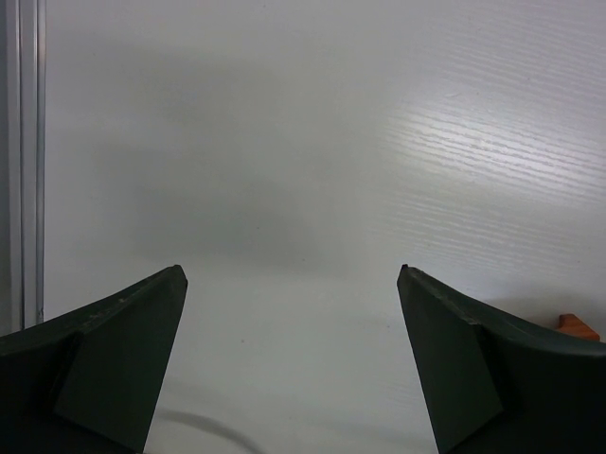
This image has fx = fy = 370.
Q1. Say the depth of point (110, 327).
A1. The camera is 9.2 centimeters from point (110, 327).

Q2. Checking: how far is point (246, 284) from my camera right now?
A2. Point (246, 284) sits about 28.2 centimeters away.

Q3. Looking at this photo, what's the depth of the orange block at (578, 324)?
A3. Approximately 25.2 centimeters.

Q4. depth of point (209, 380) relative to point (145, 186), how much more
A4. 4.3 centimeters farther.

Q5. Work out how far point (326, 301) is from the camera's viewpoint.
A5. Depth: 28.0 centimeters.

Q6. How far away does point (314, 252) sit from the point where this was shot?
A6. 27.0 centimeters, roughly.

